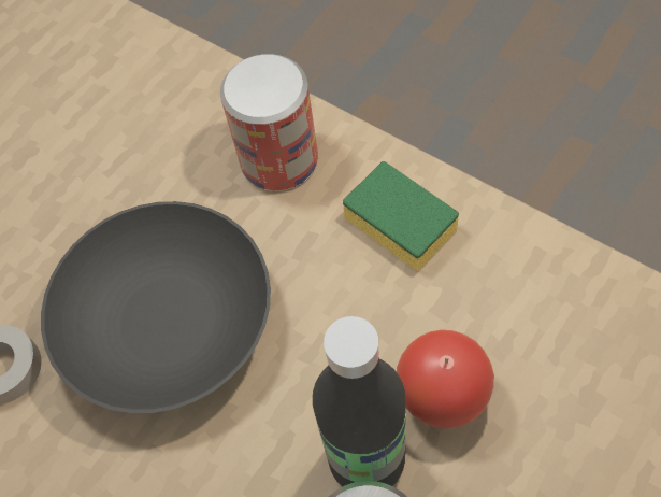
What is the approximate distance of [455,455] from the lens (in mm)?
675

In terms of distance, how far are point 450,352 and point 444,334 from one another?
0.020 metres

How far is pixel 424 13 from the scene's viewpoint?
1843 mm

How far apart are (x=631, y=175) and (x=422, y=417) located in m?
1.110

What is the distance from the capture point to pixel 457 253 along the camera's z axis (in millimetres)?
759

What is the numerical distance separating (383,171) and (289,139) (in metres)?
0.091

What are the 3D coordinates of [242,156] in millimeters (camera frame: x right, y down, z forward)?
(-78, -81, 770)

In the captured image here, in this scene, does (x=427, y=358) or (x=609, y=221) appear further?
(x=609, y=221)

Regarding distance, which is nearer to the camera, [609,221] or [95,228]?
[95,228]

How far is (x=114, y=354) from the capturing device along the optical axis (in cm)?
73.2

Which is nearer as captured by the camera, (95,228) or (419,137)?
(95,228)

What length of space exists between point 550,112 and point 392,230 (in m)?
1.056

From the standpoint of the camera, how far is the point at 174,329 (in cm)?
73.9

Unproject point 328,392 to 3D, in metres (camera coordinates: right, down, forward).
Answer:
(-0.001, 0.087, 0.528)

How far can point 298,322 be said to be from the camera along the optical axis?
739 millimetres

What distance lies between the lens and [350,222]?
77.8cm

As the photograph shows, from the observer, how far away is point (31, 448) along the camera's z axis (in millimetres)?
702

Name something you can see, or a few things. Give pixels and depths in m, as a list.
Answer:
- sponge [400,215]: 0.747 m
- can [271,121]: 0.709 m
- bottle [360,407]: 0.520 m
